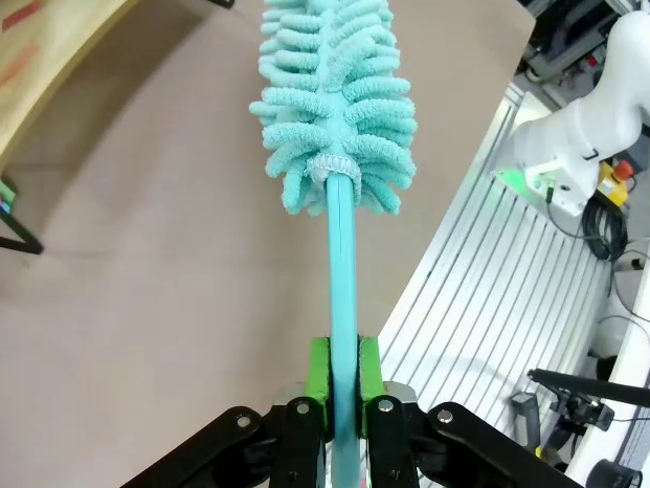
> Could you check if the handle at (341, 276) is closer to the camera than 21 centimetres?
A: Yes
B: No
A
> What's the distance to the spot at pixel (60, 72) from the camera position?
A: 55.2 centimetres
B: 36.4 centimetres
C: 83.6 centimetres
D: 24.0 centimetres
D
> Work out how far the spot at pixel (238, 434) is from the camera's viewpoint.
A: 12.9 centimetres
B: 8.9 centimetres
B
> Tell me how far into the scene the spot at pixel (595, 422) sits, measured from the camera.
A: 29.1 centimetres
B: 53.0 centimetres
B
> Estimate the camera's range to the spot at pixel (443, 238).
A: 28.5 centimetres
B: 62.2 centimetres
B
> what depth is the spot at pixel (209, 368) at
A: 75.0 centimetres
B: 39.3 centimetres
B
